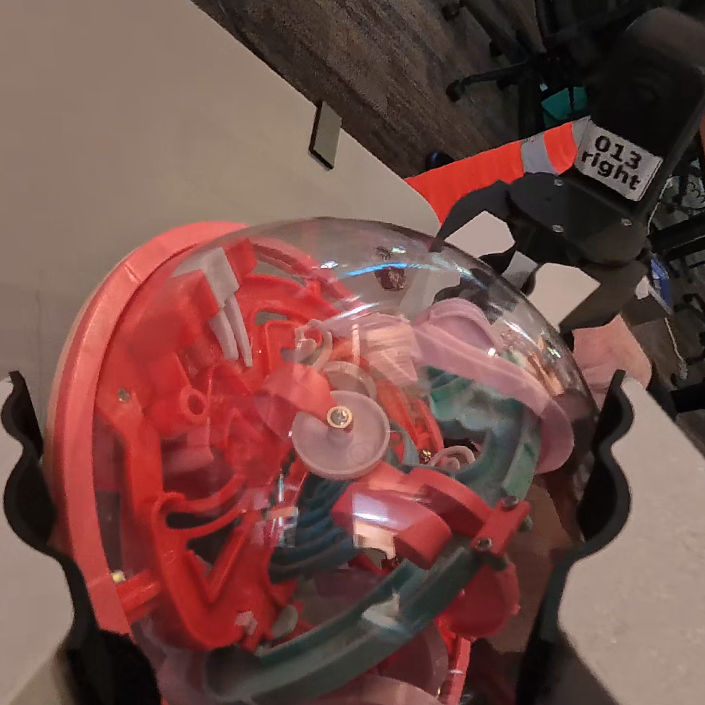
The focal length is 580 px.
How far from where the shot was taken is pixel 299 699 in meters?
0.108

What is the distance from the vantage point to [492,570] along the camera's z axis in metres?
0.122

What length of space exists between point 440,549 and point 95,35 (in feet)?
0.897

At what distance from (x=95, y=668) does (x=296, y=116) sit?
35.2 cm

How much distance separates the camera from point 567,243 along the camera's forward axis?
294mm

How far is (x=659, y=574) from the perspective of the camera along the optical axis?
0.250 ft

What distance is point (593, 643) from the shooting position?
0.066 metres

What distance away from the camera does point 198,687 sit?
104mm

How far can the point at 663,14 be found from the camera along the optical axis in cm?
26.2

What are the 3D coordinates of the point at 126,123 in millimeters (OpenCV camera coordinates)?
(-104, -101, 272)

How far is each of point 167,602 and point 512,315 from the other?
0.339ft

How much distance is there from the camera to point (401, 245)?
156mm

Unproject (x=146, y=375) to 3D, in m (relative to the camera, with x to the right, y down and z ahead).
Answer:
(-0.044, 0.006, 0.120)

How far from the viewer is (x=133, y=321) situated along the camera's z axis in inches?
4.89

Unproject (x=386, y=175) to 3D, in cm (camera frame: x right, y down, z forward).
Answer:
(2.2, -12.0, 43.0)
